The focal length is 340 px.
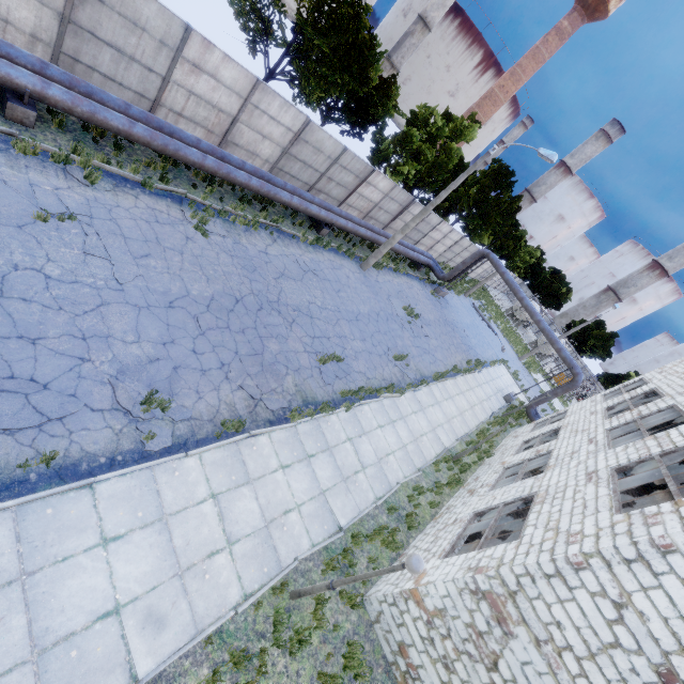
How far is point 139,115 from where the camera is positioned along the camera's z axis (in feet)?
36.1

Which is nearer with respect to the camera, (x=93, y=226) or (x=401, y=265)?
(x=93, y=226)

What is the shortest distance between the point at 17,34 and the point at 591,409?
25.7 m

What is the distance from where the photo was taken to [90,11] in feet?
32.7

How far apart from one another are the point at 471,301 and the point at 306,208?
27.0 meters

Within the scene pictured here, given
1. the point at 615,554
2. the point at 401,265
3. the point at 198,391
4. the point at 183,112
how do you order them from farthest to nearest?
the point at 401,265 → the point at 183,112 → the point at 198,391 → the point at 615,554

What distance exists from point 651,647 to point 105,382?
10.5 m

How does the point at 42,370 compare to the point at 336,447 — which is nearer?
the point at 42,370

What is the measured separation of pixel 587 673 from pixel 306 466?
21.8 ft

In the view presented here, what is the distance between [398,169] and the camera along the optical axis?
24391mm

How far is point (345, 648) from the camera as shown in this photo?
294 inches

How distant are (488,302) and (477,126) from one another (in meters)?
21.1

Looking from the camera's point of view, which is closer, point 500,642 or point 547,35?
point 500,642

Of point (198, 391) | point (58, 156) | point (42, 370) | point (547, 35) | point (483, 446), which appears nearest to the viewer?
point (42, 370)

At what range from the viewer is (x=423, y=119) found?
2311 cm

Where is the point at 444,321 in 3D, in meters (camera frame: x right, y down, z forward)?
(7.94, -1.62, 26.59)

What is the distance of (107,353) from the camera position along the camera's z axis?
739 cm

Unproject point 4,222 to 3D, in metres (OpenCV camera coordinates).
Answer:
(-7.28, -2.57, 7.39)

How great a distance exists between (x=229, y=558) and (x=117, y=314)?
594cm

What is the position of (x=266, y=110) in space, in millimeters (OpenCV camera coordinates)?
(-3250, -9979, 14750)

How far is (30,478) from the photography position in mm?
5469

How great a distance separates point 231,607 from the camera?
6.41 m

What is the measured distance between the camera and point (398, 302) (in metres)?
21.5
